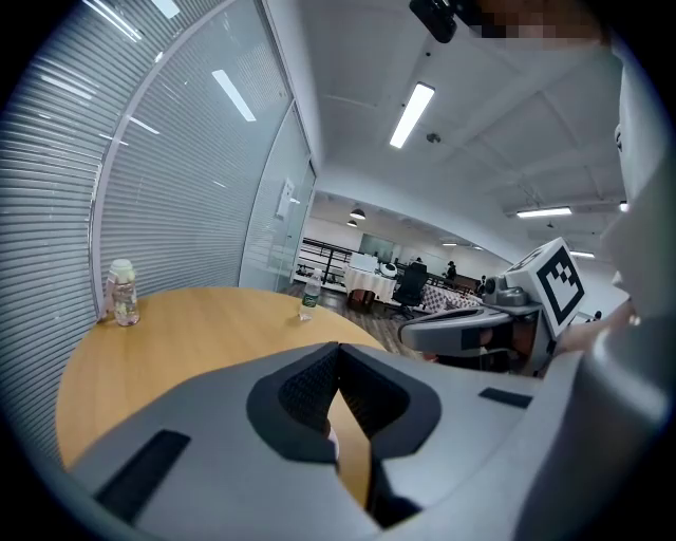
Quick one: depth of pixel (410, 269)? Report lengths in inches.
I'd estimate 121.3in.
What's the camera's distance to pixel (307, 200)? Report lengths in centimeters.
296.8cm or so.
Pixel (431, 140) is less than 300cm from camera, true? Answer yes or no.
yes
